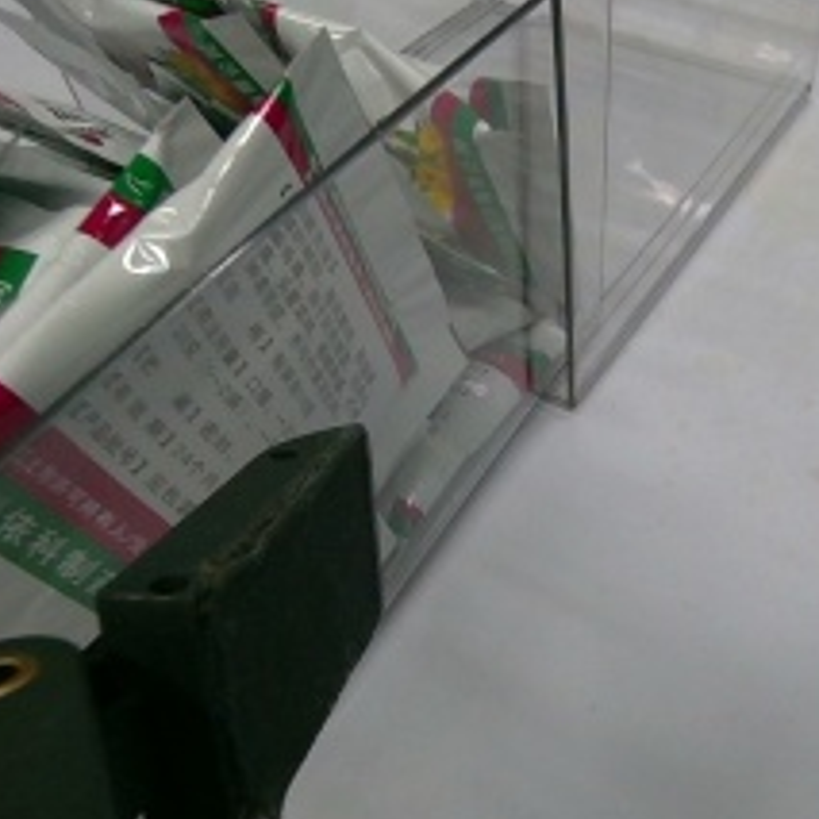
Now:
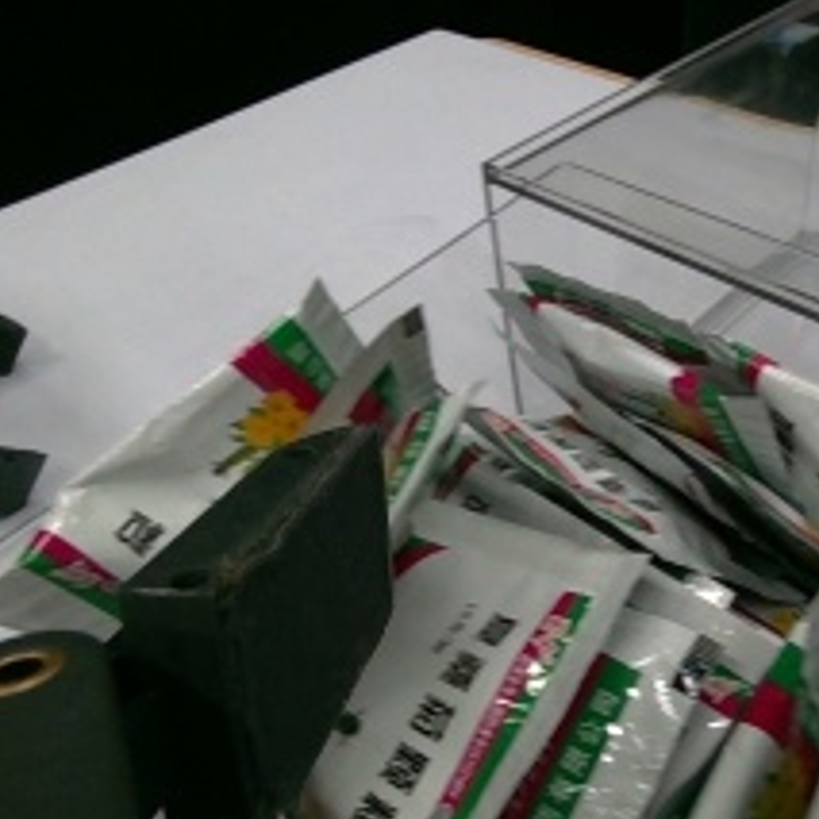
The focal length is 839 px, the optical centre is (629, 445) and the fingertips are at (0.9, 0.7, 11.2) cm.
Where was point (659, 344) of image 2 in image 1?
[172, 0]
